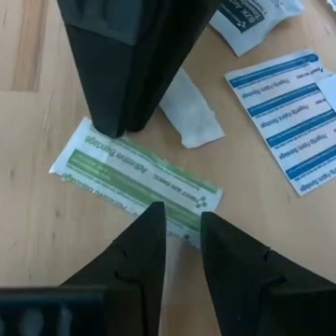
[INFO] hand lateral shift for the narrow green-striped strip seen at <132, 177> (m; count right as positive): -0.02
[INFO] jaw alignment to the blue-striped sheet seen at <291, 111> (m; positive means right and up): (+0.05, +0.03)
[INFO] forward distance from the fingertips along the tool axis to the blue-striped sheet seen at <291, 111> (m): 0.04
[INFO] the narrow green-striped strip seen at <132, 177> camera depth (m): 0.11
